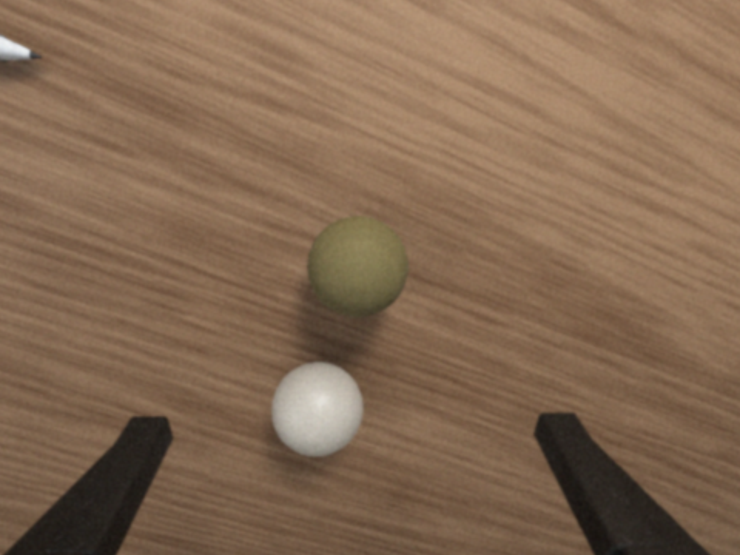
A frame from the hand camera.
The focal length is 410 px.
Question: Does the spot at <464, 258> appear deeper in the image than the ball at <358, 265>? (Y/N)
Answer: Y

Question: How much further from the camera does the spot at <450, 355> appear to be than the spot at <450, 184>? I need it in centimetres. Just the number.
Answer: 3.4

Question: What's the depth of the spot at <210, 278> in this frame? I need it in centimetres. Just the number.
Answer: 18.7

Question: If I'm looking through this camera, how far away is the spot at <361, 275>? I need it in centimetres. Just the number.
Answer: 14.6

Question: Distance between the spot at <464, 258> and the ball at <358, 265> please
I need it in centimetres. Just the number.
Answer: 6.3

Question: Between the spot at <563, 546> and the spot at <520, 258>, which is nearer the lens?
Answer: spot at <520, 258>

